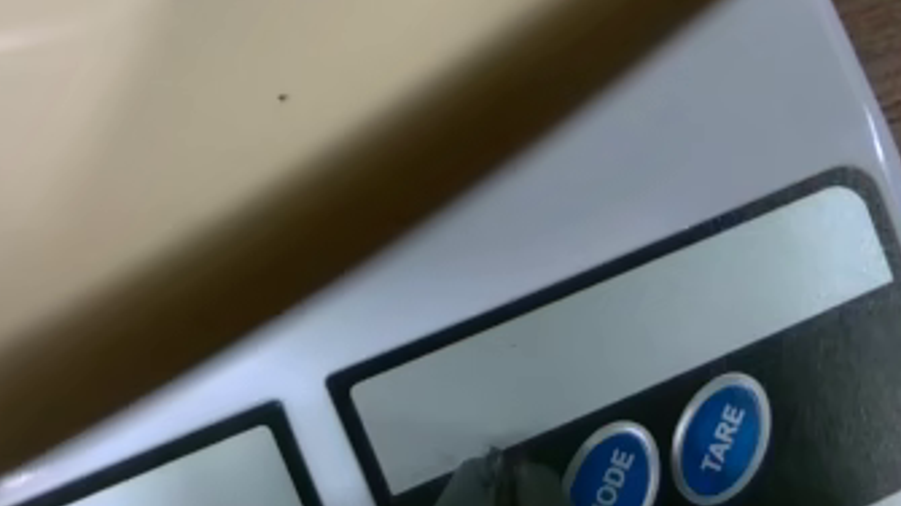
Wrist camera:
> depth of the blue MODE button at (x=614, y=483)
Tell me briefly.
Depth: 0.100 metres.
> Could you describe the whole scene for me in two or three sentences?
This is a tilted close-up of a white device that looks like a digital scale, with blank display windows framed in black and oval blue buttons. A large, blurry cream-colored object with a brownish edge covers the upper left. A bit of dark brown surface shows at the top right, and a dark gray tip pokes in at the bottom.
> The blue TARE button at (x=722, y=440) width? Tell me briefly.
0.011 metres, roughly.
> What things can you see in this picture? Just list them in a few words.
White device, blank displays, blue buttons, cream-colored object, gray tip, brown surface
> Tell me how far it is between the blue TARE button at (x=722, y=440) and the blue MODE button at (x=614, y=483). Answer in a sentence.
It comes to 0.014 metres.
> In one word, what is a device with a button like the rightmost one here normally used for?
Weighing
